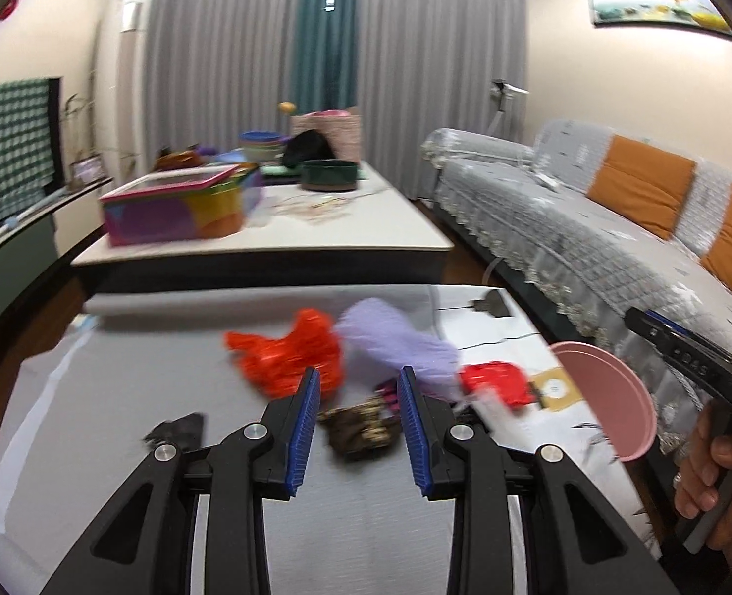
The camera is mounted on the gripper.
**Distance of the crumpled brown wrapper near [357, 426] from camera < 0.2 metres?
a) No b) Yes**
a

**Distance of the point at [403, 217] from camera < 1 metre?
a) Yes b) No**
a

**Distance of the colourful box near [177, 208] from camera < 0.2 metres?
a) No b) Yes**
a

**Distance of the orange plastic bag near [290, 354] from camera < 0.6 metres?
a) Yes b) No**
a

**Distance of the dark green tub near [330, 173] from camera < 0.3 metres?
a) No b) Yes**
a

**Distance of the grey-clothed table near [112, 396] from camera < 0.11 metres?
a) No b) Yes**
a

